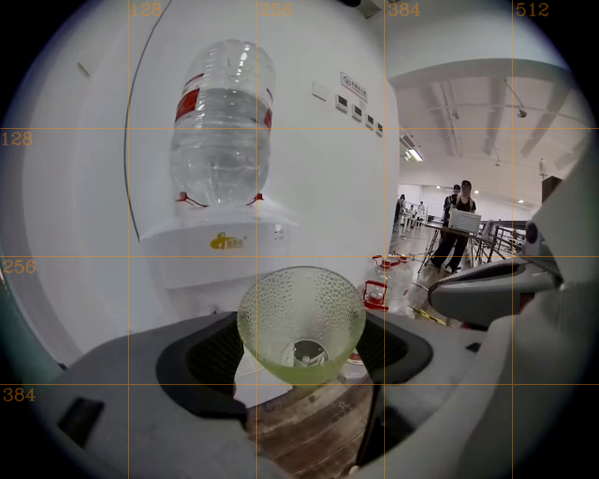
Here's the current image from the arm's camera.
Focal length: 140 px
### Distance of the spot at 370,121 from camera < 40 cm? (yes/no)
no

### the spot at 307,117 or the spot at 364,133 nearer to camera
Looks like the spot at 307,117.

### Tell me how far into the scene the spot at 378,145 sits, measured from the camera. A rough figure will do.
Estimated at 85 cm.

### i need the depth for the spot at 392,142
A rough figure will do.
Close to 95 cm.

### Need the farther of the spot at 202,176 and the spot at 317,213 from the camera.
The spot at 317,213 is the farther one.

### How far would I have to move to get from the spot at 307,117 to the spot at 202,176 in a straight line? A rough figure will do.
Somewhere around 57 cm.

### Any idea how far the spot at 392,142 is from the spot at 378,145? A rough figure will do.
The distance is about 28 cm.

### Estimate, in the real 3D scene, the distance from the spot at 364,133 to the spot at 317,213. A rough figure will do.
They're about 65 cm apart.

